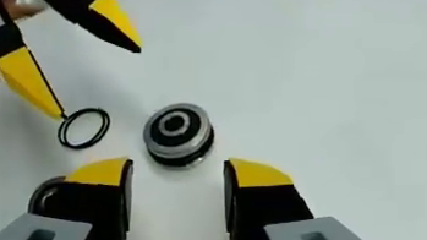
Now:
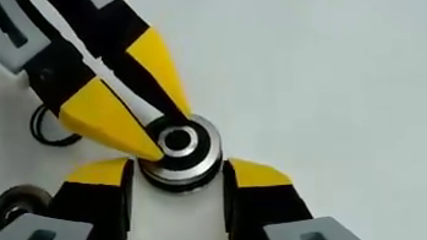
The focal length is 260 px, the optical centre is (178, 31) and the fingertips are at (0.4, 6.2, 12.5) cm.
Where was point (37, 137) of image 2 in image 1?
[64, 144]
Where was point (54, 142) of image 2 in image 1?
[79, 146]
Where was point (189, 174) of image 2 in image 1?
[184, 147]
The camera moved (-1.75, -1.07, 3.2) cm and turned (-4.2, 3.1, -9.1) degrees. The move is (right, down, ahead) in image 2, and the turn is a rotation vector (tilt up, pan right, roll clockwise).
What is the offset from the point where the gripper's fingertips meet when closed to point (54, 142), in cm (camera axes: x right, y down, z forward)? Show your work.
In image 1: (79, 146)
Lens distortion: too large to triangulate
Depth ≈ 13.6 cm
Right of the camera ≈ -7.6 cm
Down from the camera ≈ 6.8 cm
From the fingertips = (right, down, depth) − fingertips = (-7.6, 6.8, 13.6) − (0.4, 6.2, 12.5) = (-8.0, 0.6, 1.1) cm
Would closing now pinch that exact spot? no
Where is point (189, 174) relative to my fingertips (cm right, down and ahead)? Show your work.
In image 1: (184, 147)
Lens distortion: too large to triangulate
Depth ≈ 10.3 cm
Right of the camera ≈ 0.5 cm
Down from the camera ≈ 6.3 cm
From the fingertips = (right, down, depth) − fingertips = (0.5, 6.3, 10.3) − (0.4, 6.2, 12.5) = (0.1, 0.1, -2.2) cm
Would closing now pinch that exact spot? yes
